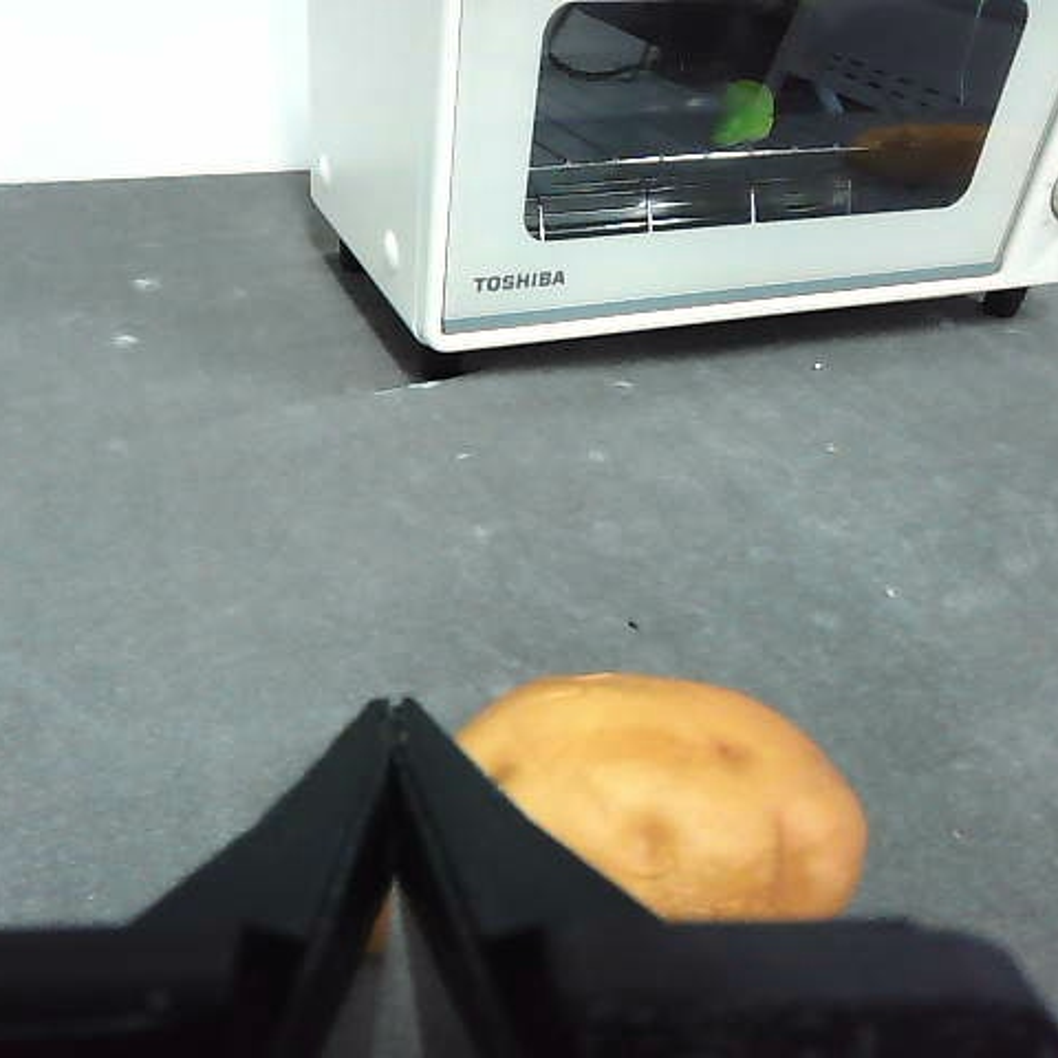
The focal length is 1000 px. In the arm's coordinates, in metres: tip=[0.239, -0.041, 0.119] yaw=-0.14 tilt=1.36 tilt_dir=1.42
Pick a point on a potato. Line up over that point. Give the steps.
Potato: at (675, 794)
Spot straight below the gripper: below the picture
Gap right in the picture ~ 0.055 m
Gap up in the picture ~ 0.046 m
Picture right, in the arm's axes = (cos(yaw), sin(yaw)) = (cos(-0.14), sin(-0.14)) = (0.990, -0.140)
Picture up, in the arm's axes = (-sin(yaw), cos(yaw)) = (0.140, 0.990)
Move = gap right * picture right + gap up * picture up = 0.055 * (0.990, -0.140) + 0.046 * (0.140, 0.990) = (0.061, 0.038) m
Target = tip + move = (0.239, -0.041) + (0.061, 0.038) = (0.300, -0.003) m
Distance to move = sqrt(0.061**2 + 0.038**2) = 0.072 m
Already lined up (within 0.02 m)? 0.072 >= 0.02, so no
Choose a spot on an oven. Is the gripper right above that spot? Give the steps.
Oven: at (419, 177)
Spot straight below the gripper: below the picture
Gap right in the picture ~ 0.013 m
Gap up in the picture ~ 0.325 m
Picture right, in the arm's axes = (cos(yaw), sin(yaw)) = (cos(-0.14), sin(-0.14)) = (0.990, -0.140)
Picture up, in the arm's axes = (-sin(yaw), cos(yaw)) = (0.140, 0.990)
Move = gap right * picture right + gap up * picture up = 0.013 * (0.990, -0.140) + 0.325 * (0.140, 0.990) = (0.058, 0.320) m
Target = tip + move = (0.239, -0.041) + (0.058, 0.320) = (0.297, 0.279) m
Distance to move = sqrt(0.058**2 + 0.320**2) = 0.325 m
Lined up (within 0.02 m)? 0.325 >= 0.02, so no
